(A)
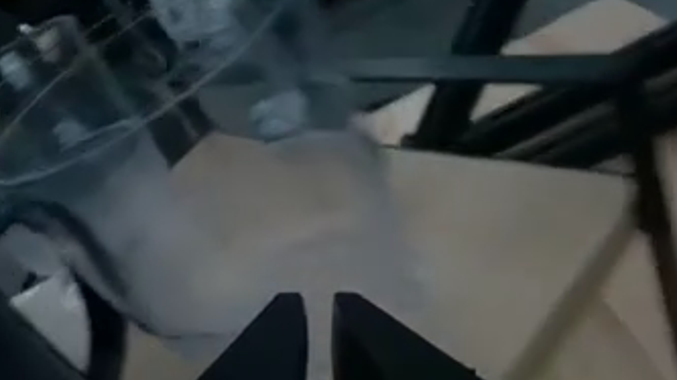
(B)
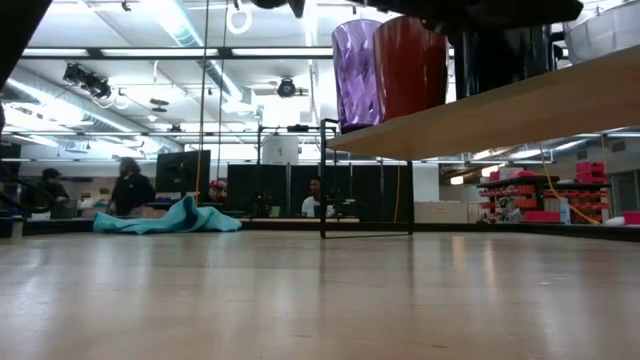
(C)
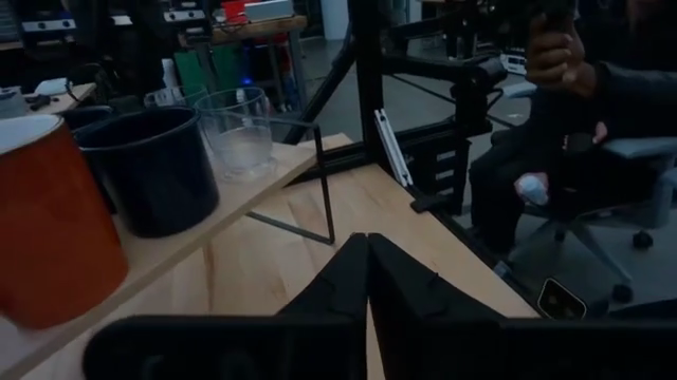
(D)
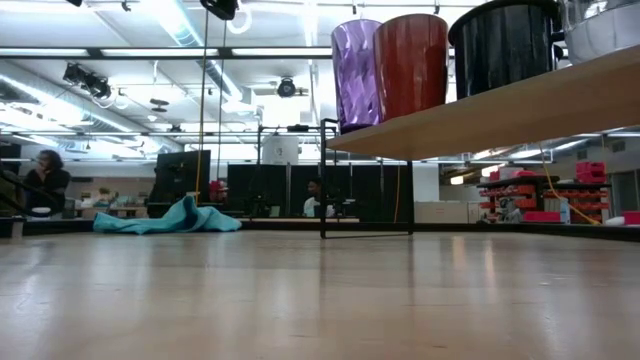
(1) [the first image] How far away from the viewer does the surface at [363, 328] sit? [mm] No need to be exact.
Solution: 90 mm
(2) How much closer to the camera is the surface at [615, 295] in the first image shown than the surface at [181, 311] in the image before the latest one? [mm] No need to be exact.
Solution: 91 mm
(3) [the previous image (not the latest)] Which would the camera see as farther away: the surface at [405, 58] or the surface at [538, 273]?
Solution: the surface at [538, 273]
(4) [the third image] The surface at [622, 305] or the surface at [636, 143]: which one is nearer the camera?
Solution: the surface at [636, 143]
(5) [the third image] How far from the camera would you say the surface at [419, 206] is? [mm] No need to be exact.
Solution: 533 mm
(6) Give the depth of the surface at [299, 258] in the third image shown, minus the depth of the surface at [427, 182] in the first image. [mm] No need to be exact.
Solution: 272 mm
